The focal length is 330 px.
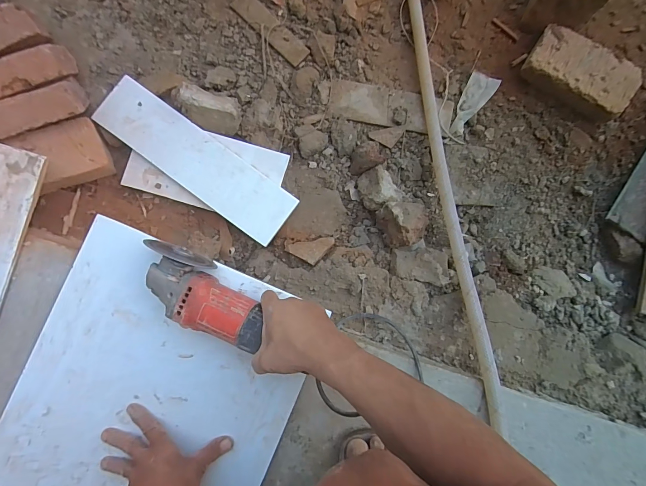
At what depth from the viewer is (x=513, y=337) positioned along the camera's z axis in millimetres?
530

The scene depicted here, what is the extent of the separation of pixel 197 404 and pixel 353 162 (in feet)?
1.495

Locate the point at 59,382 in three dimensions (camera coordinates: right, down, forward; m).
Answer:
(-0.370, 0.197, 0.483)

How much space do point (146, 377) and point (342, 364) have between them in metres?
0.316

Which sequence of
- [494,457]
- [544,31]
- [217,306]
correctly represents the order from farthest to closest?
[544,31] → [217,306] → [494,457]

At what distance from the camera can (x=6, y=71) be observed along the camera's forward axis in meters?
0.505

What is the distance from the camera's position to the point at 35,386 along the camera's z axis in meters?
0.484

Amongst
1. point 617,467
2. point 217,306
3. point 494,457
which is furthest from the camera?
point 617,467

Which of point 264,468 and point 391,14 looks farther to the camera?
point 391,14

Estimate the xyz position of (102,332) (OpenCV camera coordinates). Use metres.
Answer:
(-0.313, 0.128, 0.484)

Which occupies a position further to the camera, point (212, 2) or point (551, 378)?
point (212, 2)

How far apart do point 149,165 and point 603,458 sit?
2.754 feet

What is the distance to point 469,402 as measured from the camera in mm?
480

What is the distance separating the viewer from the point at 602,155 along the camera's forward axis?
0.616 meters

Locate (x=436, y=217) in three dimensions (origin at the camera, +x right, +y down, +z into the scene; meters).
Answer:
(0.212, -0.047, 0.612)

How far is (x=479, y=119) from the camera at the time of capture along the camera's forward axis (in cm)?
61.1

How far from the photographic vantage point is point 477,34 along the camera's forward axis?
0.630 metres

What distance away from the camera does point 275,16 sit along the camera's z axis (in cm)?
62.2

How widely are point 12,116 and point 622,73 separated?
3.269 ft

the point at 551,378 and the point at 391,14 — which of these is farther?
the point at 391,14

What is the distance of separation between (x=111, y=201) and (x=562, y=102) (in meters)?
0.830

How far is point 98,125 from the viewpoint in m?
0.575

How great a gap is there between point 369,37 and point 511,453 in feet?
2.185
